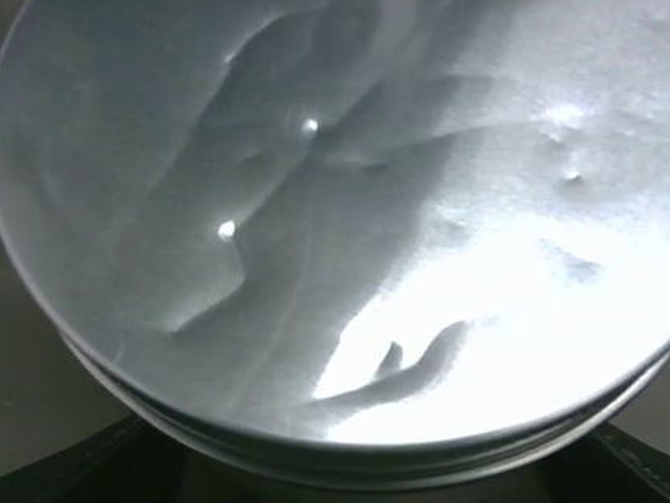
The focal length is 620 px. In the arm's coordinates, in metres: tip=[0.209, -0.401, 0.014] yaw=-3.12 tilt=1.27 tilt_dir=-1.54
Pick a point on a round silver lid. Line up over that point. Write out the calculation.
Round silver lid: pixel (366, 199)
Spot straight below the gripper: (359, 415)
Error right in the image ≈ 0.005 m
Error up in the image ≈ 0.001 m
Image right, in the arm's axes = (cos(yaw), sin(yaw)) = (cos(-3.12), sin(-3.12)) = (-1.000, -0.022)
Image up, in the arm's axes = (-sin(yaw), cos(yaw)) = (0.022, -1.000)
Move = error right * image right + error up * image up = 0.005 * (-1.000, -0.022) + 0.001 * (0.022, -1.000) = (-0.005, -0.001) m
Goal = tip + move = (0.209, -0.401) + (-0.005, -0.001) = (0.204, -0.402) m
Distance to move = sqrt((-0.005)^2 + (-0.001)^2) = 0.005 m
Lined up before moving (within 0.02 m)? 0.005 < 0.02, so yes
